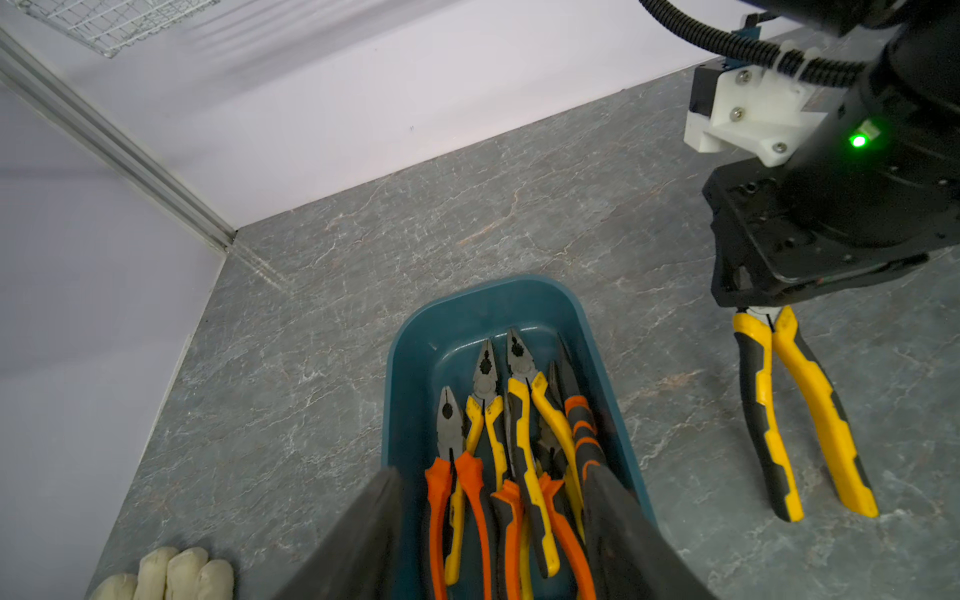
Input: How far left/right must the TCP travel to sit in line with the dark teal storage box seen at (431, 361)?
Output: About 53 mm to the left.
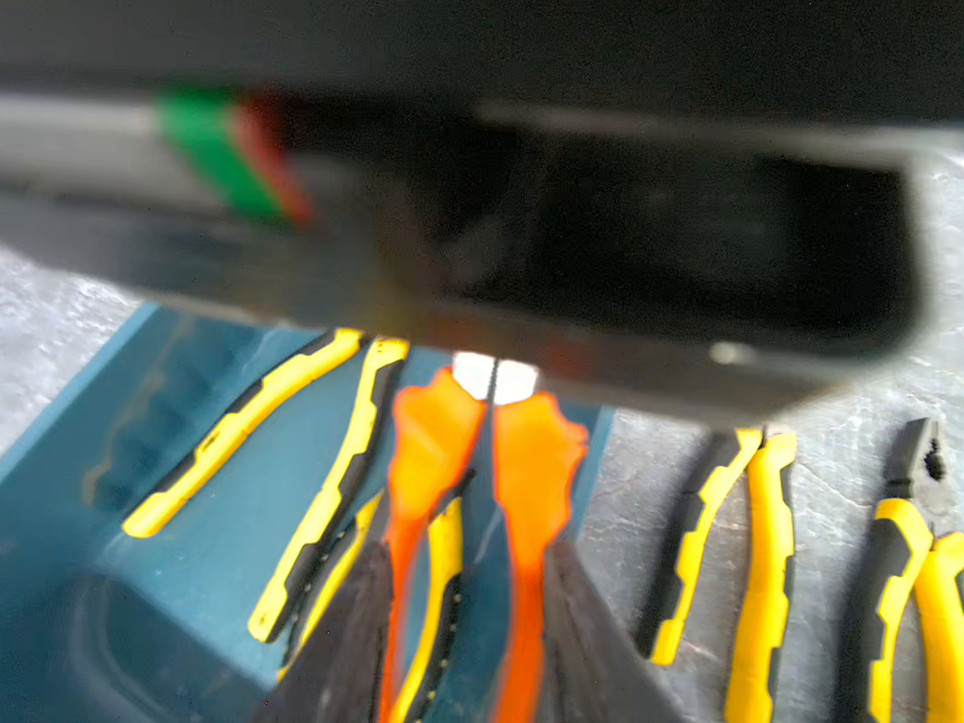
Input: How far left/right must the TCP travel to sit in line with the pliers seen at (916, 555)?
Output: About 208 mm to the right.
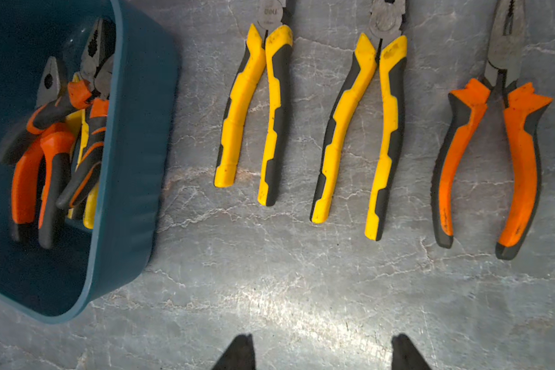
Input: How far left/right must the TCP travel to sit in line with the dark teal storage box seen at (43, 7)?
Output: About 244 mm to the left.
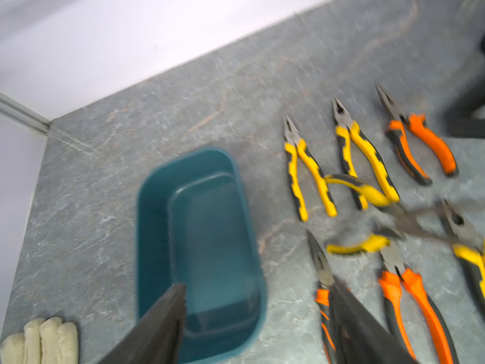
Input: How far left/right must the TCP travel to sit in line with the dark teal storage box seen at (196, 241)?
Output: About 91 mm to the left.
